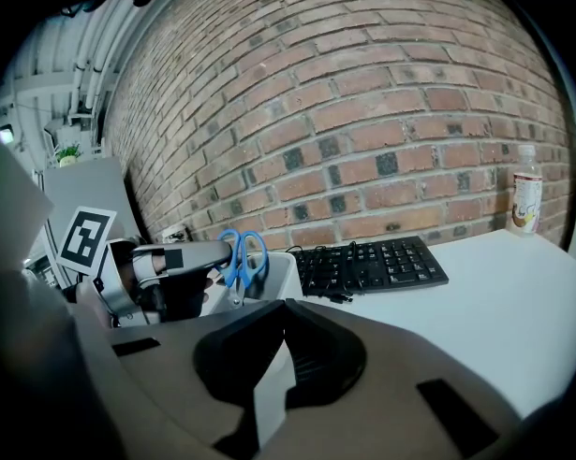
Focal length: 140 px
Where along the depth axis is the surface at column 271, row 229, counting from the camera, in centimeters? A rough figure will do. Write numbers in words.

thirty-six centimetres

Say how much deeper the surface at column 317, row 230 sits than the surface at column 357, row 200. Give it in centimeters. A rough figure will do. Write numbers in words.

five centimetres

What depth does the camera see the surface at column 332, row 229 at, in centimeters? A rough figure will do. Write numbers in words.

thirty centimetres

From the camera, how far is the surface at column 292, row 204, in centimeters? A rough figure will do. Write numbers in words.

thirty-one centimetres

